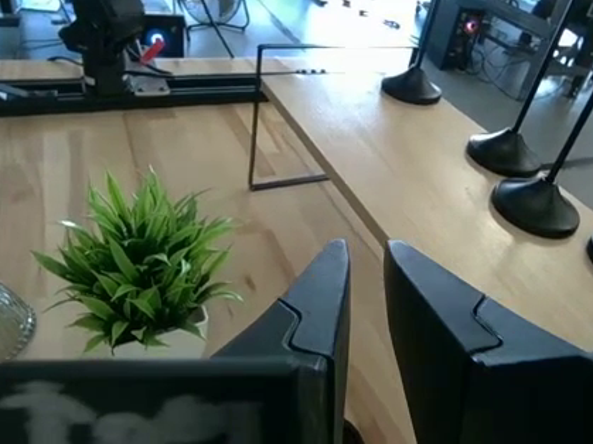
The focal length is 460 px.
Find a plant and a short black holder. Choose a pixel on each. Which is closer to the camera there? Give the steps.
Plant: at (140, 265), depth ~ 28.0 cm
Short black holder: at (498, 152), depth ~ 41.3 cm
Comparison: 28.0 < 41.3
Closer to the camera: plant
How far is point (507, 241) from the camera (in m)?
0.33
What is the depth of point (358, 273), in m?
0.49
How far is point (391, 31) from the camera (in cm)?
387.2
